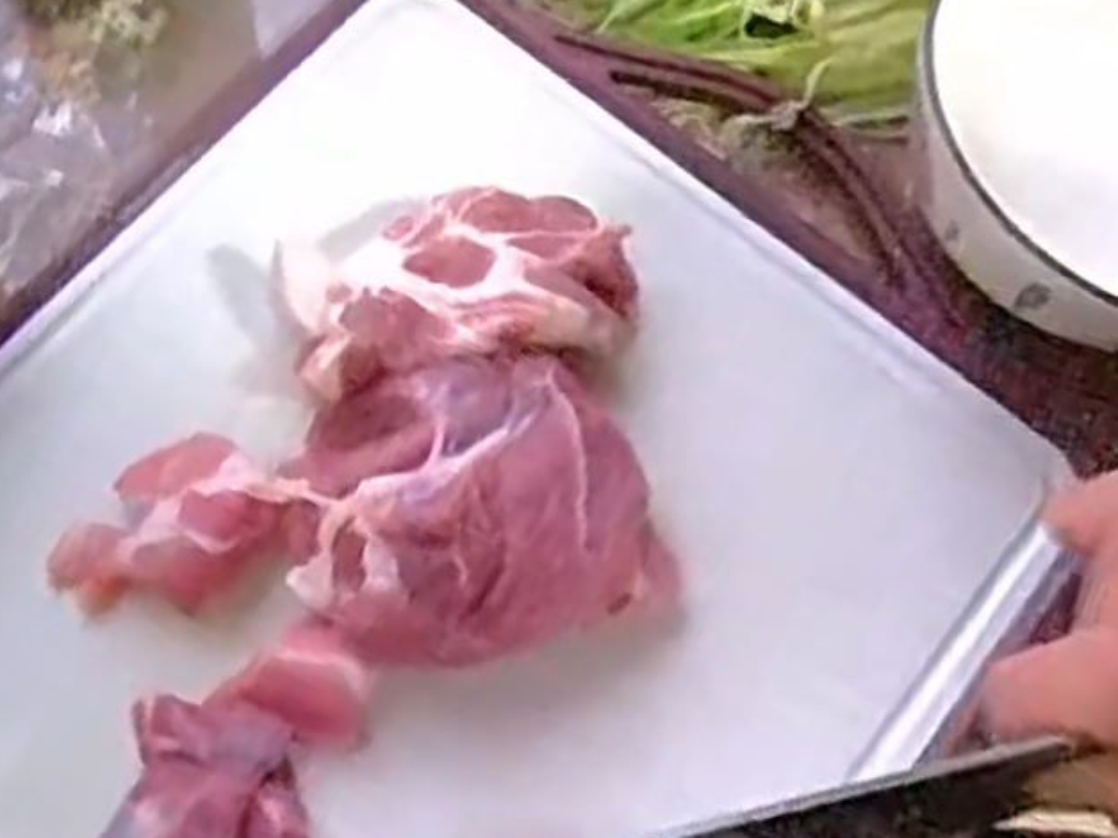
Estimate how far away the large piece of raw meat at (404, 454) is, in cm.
39.1
